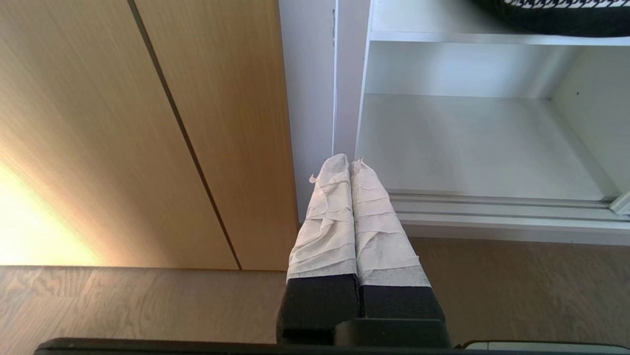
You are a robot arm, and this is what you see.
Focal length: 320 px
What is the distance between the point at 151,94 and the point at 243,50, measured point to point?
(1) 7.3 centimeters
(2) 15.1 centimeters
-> 2
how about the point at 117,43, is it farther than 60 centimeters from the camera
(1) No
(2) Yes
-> 1
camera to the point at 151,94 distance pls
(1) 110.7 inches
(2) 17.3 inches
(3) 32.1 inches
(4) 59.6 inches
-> 2
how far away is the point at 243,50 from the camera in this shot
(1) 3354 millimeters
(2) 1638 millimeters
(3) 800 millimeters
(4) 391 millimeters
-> 4
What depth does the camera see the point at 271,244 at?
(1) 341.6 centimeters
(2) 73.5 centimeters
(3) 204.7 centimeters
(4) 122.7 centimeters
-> 2
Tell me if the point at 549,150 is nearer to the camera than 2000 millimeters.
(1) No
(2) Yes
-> 2
